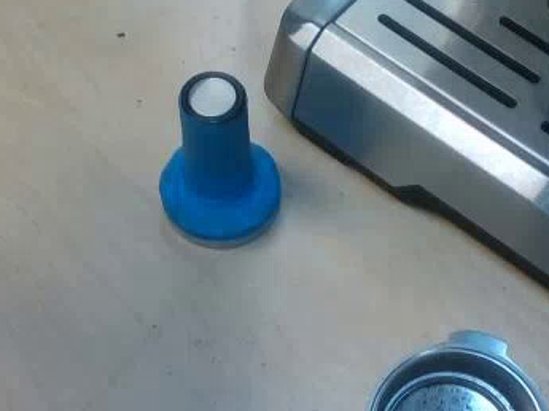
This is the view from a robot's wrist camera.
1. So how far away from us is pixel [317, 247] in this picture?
Around 16.0 inches
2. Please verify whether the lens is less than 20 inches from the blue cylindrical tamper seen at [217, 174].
Yes
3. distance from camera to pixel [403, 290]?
Around 15.6 inches
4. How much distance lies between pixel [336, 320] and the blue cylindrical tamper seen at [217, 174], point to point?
Around 3.0 inches
